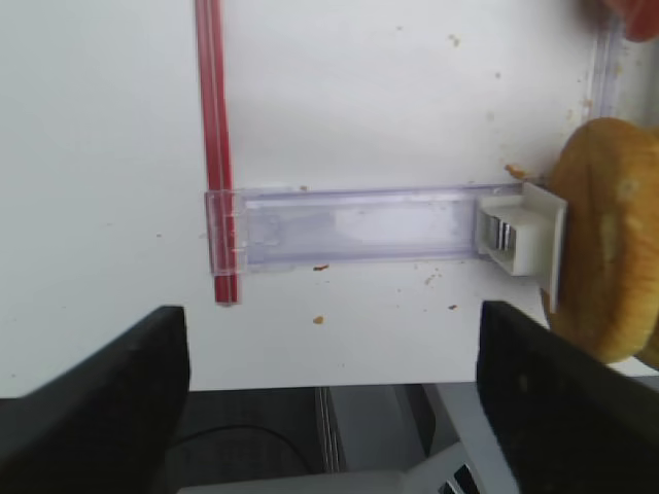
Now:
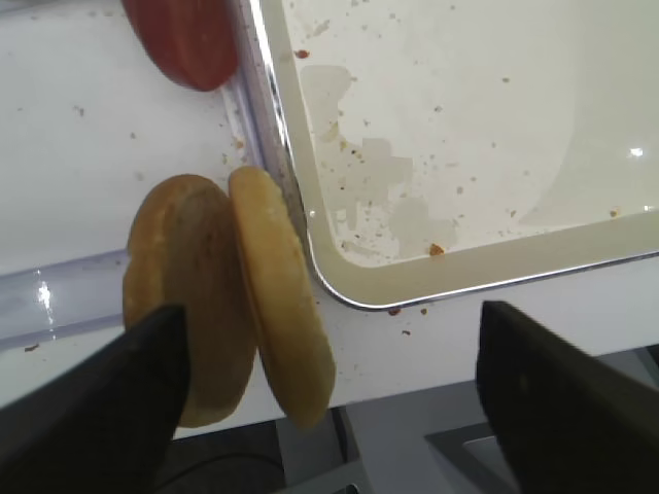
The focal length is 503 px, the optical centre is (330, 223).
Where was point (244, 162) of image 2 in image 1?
[587, 120]
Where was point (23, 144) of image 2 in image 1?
[390, 64]
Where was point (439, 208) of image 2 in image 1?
out of view
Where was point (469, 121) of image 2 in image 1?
out of view
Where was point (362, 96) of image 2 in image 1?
out of view
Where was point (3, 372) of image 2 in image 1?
[289, 283]
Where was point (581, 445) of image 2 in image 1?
on the gripper
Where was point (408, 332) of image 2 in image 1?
out of view
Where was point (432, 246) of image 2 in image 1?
out of view
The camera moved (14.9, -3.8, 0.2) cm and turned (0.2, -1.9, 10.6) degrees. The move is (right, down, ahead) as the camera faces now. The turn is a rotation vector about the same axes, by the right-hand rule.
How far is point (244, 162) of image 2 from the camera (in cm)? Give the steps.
Same point in image 1: (587, 120)
Lens distortion: small
With the camera's turn undone = (587, 120) rotated by (-0.2, 1.9, -10.6) degrees = (584, 72)
Shift in x = 584 − 244 = 340 px
Pixels from centre = 584 − 330 = 254 px
Depth = (focal length × move right − pixels from centre × move ahead) ÷ shift = (503 × 14.9 − 254 × 0.2) ÷ 340 = (7494.7 − 50.8) ÷ 340 = 7443.9 ÷ 340 = 21.9 cm
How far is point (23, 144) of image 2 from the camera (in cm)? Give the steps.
Same point in image 1: (390, 64)
Lens distortion: small
With the camera's turn undone = (390, 64) rotated by (-0.2, 1.9, -10.6) degrees = (377, 55)
Shift in x = 377 − 23 = 354 px
Pixels from centre = 377 − 330 = 47 px
Depth = (focal length × move right − pixels from centre × move ahead) ÷ shift = (503 × 14.9 − 47 × 0.2) ÷ 354 = (7494.7 − 9.4) ÷ 354 = 7485.3 ÷ 354 = 21.1 cm
